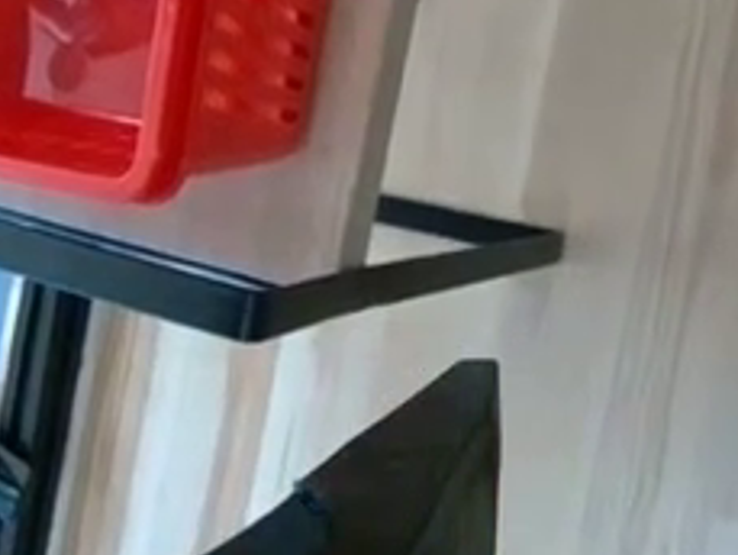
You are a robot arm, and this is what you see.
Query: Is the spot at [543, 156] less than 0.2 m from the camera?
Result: Nope.
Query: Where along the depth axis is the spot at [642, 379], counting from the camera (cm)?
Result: 35 cm.
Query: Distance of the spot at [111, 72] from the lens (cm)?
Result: 27 cm.
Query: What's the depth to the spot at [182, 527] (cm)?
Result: 45 cm.
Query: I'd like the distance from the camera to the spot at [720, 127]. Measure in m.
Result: 0.34 m.
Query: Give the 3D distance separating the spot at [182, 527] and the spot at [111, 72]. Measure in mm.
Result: 238 mm.
